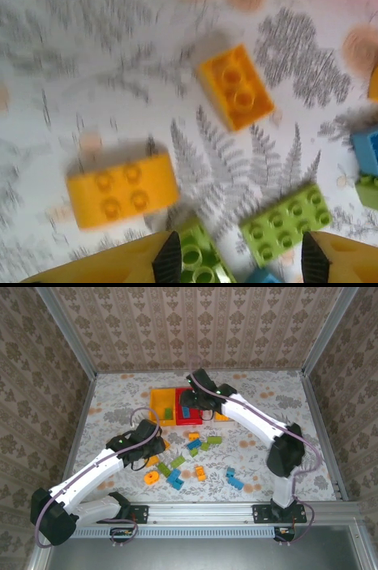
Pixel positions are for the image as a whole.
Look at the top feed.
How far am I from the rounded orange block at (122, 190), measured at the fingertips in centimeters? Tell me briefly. Something like 11.1 cm.
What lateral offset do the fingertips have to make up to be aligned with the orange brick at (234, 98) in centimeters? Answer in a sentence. That's 0.3 cm left.
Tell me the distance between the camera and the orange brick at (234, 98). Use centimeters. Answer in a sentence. I'd estimate 19.7 cm.
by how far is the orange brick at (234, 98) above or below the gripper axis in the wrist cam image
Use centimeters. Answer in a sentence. It's 0.4 cm up.
